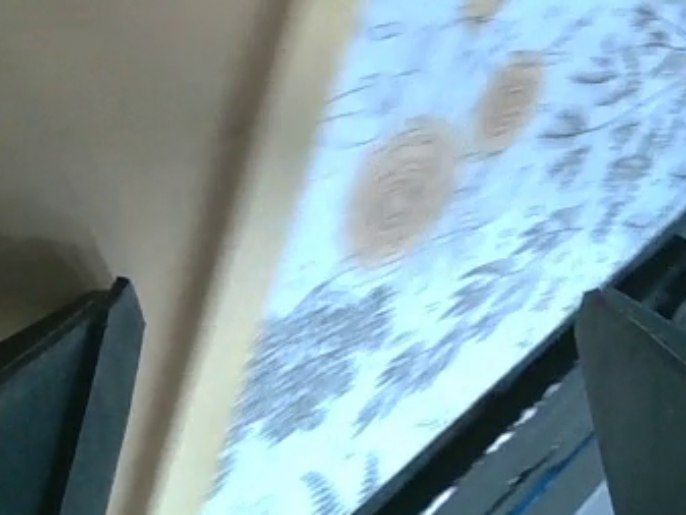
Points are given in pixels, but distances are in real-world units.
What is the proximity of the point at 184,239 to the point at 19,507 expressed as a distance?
2.94 inches

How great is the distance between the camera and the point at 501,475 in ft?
1.150

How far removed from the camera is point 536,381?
336 millimetres

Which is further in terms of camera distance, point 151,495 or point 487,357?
point 487,357

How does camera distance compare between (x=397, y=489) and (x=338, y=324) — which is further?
(x=397, y=489)

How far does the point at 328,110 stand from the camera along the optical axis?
0.183 metres

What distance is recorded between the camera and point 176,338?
181 millimetres

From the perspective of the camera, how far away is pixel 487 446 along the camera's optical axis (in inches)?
13.08

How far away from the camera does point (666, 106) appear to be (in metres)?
0.304

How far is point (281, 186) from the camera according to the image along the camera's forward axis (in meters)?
0.183

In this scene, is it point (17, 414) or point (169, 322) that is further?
point (169, 322)

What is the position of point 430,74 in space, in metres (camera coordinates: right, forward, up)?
(0.020, 0.200, 0.043)

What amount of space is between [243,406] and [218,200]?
2.36 inches

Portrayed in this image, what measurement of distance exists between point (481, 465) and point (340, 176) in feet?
0.574

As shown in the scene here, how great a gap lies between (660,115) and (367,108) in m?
0.157

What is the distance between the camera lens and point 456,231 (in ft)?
0.794

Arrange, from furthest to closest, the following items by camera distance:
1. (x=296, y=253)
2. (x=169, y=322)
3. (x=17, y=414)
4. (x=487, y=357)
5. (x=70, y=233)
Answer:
1. (x=487, y=357)
2. (x=296, y=253)
3. (x=169, y=322)
4. (x=70, y=233)
5. (x=17, y=414)

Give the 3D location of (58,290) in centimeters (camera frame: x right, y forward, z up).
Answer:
(-5.0, 15.4, -0.5)

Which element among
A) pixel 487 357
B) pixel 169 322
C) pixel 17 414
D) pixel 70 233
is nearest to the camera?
pixel 17 414

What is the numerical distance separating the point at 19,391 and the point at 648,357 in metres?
0.077

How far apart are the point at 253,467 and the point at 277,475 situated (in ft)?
0.037

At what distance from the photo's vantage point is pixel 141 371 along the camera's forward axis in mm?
179

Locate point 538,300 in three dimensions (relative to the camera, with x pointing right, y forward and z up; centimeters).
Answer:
(6.7, 30.2, -1.4)
